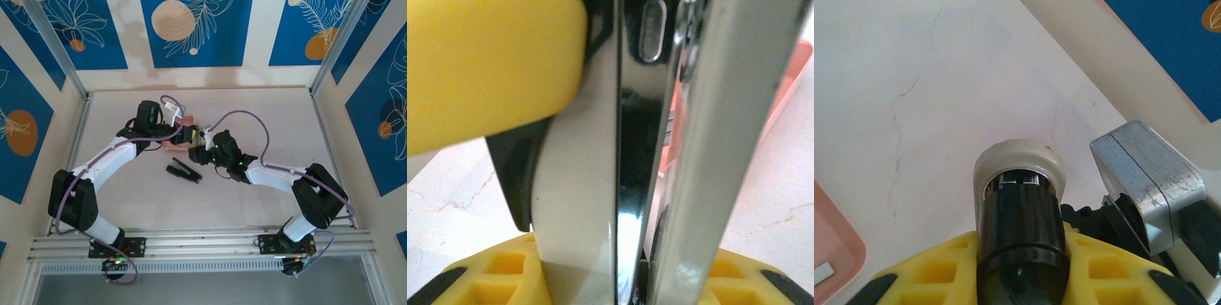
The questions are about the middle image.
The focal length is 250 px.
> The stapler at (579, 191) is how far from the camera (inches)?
2 inches
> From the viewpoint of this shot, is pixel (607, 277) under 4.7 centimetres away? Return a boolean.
False
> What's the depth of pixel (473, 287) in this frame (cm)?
6 centimetres
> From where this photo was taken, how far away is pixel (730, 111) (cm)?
4 centimetres
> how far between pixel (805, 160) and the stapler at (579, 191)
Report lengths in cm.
24 centimetres
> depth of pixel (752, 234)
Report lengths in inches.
8 inches
